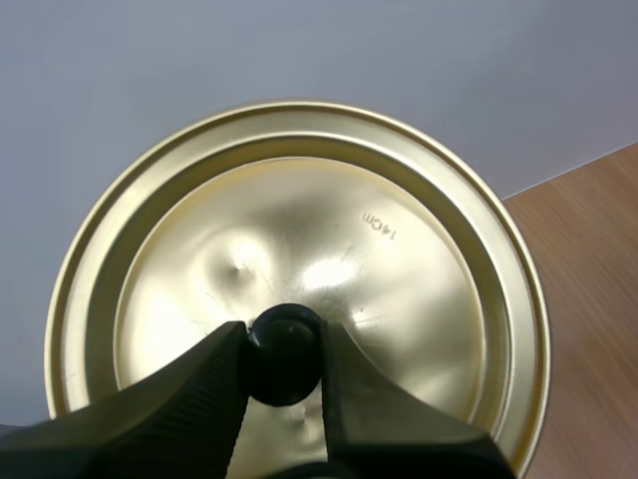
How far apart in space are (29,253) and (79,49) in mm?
162

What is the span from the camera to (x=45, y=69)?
24.6 cm

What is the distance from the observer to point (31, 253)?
29.9 centimetres

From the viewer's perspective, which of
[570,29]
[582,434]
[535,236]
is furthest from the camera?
[535,236]

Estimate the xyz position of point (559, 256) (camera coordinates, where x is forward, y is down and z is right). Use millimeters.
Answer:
(449, 21, 273)

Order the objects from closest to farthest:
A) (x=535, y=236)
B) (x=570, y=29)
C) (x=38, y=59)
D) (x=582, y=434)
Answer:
1. (x=38, y=59)
2. (x=570, y=29)
3. (x=582, y=434)
4. (x=535, y=236)

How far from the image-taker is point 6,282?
1.013 feet

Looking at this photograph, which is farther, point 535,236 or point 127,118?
point 535,236

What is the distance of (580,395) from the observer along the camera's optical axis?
37.9 centimetres

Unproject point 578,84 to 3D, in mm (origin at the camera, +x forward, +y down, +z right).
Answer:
(352, -142, 232)

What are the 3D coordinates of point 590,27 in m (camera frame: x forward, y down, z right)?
(0.295, -0.162, 0.203)

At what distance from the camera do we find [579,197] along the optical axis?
1.575 feet

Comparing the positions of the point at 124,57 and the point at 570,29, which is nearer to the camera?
the point at 124,57

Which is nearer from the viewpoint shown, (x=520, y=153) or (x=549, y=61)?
(x=549, y=61)

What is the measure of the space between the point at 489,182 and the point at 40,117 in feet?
1.392

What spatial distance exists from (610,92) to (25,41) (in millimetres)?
489

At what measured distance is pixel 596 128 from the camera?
0.434 meters

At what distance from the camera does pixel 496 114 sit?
34.3cm

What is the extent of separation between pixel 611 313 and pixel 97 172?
50.5 centimetres

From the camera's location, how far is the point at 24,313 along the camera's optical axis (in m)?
0.338

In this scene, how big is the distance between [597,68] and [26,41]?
0.437 metres

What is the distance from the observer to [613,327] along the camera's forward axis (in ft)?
1.319

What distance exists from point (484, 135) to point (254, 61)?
22.3 cm
